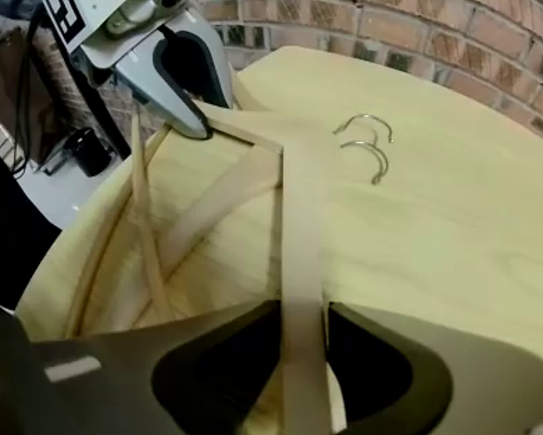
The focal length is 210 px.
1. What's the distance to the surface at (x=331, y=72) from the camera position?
11.0 inches
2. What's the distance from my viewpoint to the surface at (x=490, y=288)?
4.0 inches
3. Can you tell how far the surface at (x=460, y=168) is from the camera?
6.4 inches
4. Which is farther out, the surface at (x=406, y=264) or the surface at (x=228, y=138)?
the surface at (x=228, y=138)
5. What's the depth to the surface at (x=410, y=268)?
4.7 inches
